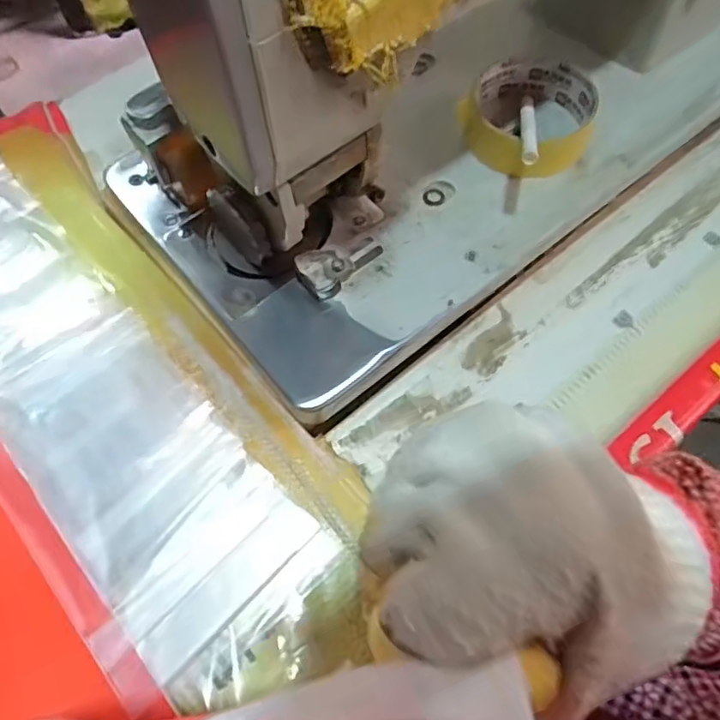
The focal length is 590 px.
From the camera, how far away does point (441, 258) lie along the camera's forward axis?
1.185ft

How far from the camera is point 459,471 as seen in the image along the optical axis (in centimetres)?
16.8

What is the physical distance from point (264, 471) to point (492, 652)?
0.199 m

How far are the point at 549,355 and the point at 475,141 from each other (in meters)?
0.149

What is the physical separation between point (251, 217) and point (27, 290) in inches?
6.66

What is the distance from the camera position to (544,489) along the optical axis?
0.158m

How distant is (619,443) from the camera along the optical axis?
351 millimetres

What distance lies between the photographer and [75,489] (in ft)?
1.042

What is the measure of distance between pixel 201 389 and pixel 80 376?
0.073 metres

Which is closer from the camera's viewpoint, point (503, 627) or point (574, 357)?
point (503, 627)

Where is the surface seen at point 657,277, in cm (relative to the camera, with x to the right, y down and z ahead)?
(20.9, -5.8, 41.4)

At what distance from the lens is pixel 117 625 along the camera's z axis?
11.29 inches

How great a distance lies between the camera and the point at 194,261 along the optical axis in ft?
1.205

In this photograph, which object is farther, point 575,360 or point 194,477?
point 575,360

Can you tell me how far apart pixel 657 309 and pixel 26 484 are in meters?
0.402

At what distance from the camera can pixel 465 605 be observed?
141 millimetres

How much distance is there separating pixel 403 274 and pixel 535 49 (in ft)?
0.791

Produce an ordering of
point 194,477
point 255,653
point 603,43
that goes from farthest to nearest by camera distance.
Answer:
point 603,43
point 194,477
point 255,653

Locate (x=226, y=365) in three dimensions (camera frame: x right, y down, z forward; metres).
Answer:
(-0.080, 0.003, 0.353)

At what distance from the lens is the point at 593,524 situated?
156mm

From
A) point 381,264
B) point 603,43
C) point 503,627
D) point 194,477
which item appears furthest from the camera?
point 603,43

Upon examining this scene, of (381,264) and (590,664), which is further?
(381,264)

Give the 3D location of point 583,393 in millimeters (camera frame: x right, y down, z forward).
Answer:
(139, 21, 369)
